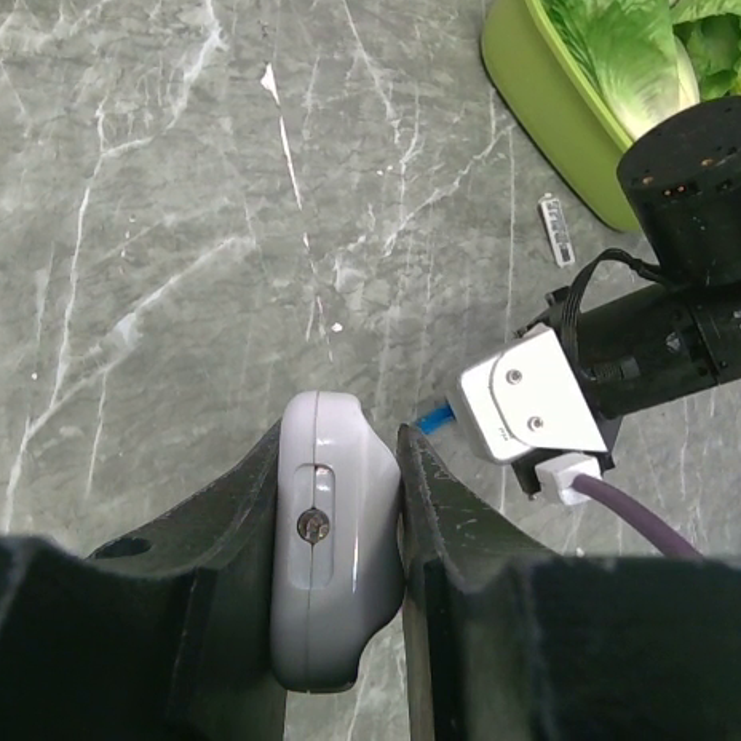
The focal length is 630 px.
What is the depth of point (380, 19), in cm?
46.1
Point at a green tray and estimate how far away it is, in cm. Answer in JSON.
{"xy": [554, 103], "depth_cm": 48.0}
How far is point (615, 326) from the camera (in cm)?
29.4
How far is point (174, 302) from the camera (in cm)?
32.4
